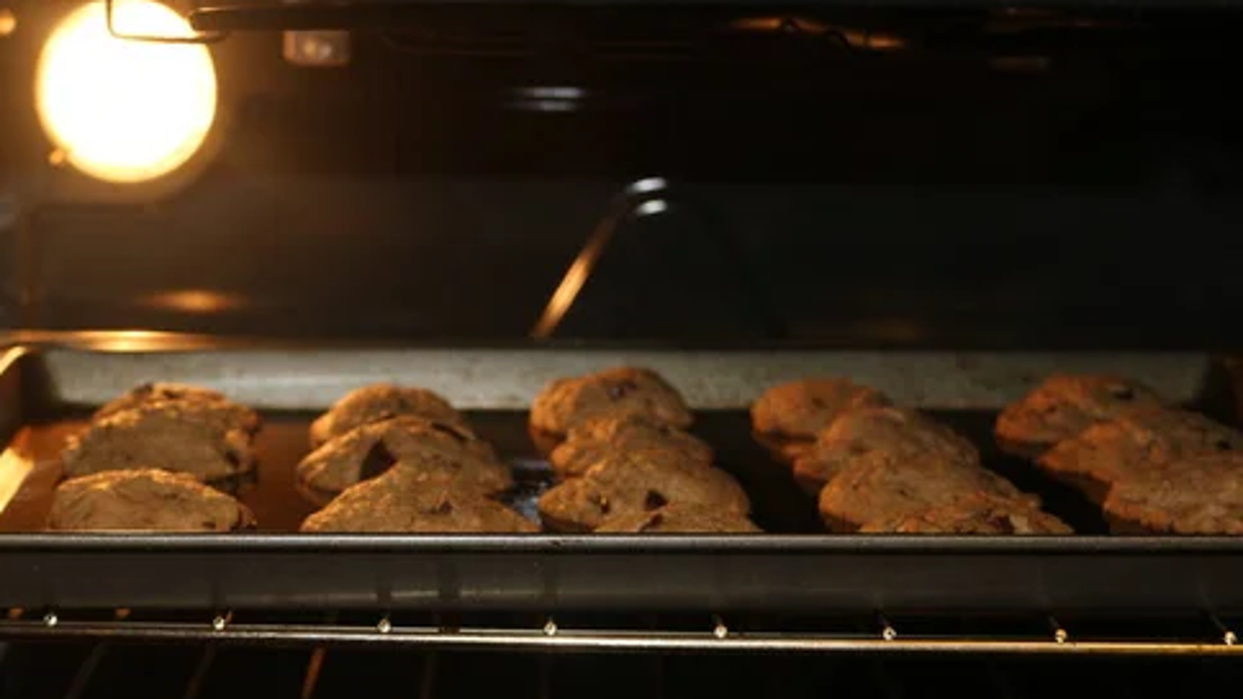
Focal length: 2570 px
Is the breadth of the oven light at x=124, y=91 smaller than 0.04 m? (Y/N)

N

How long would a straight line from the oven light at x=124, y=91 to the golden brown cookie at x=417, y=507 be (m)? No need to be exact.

0.18 m

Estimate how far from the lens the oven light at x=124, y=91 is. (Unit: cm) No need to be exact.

84 cm

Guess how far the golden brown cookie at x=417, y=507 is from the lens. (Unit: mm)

771 mm

